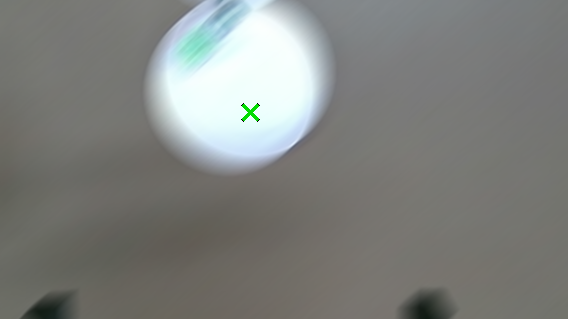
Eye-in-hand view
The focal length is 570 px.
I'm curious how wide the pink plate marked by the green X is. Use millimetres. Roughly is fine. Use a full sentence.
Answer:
The real width of the pink plate marked by the green X is roughly 185 mm.
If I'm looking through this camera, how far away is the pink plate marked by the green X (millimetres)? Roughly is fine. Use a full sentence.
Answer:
Relative to the camera, the pink plate marked by the green X sits at a depth of 643 mm.
